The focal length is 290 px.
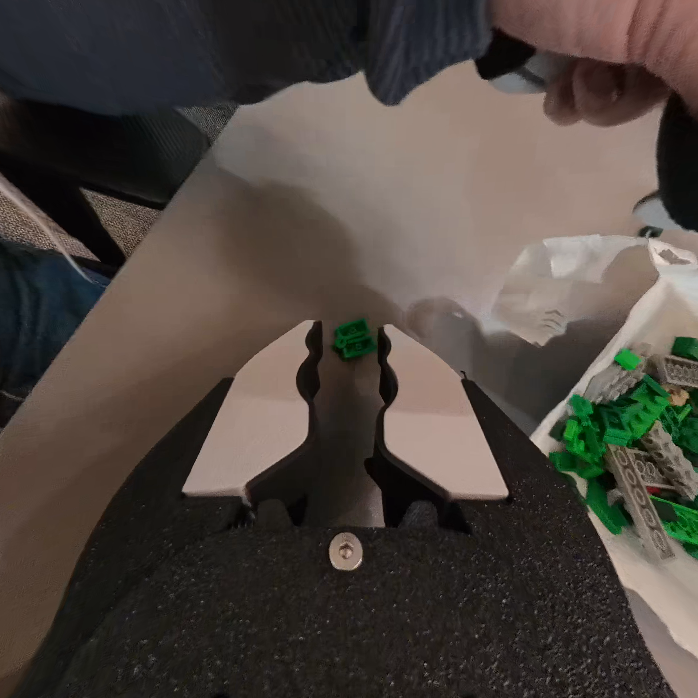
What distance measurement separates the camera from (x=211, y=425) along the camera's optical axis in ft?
0.25

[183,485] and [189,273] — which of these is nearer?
[183,485]

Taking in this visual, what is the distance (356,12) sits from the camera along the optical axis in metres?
0.08

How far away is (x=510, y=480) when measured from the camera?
0.212 ft

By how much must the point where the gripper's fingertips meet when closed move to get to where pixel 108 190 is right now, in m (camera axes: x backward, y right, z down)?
(-0.037, -0.148, -0.088)

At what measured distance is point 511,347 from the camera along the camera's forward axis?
0.17 meters

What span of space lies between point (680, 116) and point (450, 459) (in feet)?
0.29

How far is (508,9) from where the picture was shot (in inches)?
2.50

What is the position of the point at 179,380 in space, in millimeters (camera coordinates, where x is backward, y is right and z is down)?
(-134, -78, 15)

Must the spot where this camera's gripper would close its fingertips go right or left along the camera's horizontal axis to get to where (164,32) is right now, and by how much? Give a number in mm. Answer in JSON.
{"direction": "left", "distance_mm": 64}

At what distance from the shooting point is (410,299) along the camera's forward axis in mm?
166

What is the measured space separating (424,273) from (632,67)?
107mm

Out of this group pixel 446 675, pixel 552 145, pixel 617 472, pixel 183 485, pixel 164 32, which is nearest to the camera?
pixel 446 675

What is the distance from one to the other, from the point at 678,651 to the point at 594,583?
7.58 inches

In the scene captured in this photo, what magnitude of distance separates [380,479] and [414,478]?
0.043 ft

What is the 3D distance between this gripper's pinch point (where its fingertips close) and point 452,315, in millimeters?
65

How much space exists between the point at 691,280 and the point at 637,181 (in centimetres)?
17.0

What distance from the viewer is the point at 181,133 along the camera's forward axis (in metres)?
0.19

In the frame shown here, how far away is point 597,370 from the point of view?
0.13 m

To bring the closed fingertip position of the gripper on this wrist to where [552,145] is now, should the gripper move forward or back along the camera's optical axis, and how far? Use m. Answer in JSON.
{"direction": "forward", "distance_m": 0.073}

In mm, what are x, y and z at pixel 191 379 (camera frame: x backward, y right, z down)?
(-136, -73, 14)

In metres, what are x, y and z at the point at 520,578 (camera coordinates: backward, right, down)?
(-0.047, 0.027, 0.036)

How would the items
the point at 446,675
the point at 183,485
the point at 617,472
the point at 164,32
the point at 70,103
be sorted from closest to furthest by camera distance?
the point at 446,675 → the point at 183,485 → the point at 164,32 → the point at 617,472 → the point at 70,103

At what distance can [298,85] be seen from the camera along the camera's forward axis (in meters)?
0.19

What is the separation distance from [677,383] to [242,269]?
221 millimetres

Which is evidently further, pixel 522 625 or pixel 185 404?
pixel 185 404

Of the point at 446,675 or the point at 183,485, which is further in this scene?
the point at 183,485
